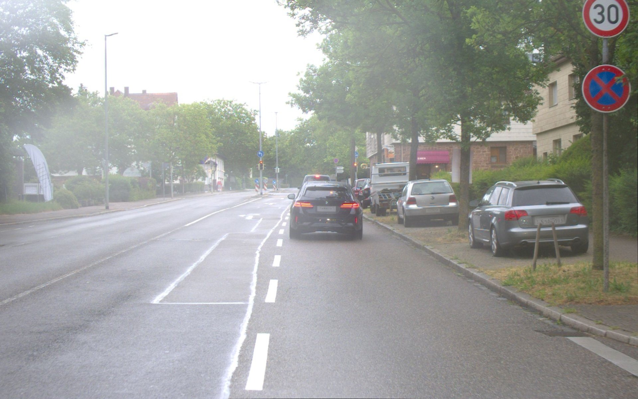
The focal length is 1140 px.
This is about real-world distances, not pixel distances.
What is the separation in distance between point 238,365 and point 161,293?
6108 mm

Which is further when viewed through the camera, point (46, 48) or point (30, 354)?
point (46, 48)

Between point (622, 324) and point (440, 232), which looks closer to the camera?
point (622, 324)

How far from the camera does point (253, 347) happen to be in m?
10.4

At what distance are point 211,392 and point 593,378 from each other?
3.14 m

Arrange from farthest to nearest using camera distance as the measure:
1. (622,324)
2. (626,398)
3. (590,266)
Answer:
(590,266), (622,324), (626,398)

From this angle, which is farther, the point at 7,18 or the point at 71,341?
the point at 7,18

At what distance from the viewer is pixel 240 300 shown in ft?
47.6

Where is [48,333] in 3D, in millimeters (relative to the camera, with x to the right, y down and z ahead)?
(-2643, 1352, 11212)

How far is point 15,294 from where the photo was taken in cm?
1517

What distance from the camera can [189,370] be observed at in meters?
9.18

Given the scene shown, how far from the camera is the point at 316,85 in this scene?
53349 mm

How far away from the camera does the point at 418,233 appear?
30.2 meters

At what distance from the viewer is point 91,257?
22.2 meters

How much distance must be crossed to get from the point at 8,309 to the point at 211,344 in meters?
3.63

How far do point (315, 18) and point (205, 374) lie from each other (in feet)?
63.4

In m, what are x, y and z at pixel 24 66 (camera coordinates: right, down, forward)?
(-13.83, -6.03, 53.76)

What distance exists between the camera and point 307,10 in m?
28.5

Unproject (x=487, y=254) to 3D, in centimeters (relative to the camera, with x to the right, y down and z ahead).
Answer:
(332, 115, 2210)

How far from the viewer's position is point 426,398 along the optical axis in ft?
26.8

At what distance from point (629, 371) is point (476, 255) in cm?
1263

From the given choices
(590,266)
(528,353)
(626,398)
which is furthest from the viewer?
(590,266)

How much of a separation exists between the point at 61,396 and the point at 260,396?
55.6 inches
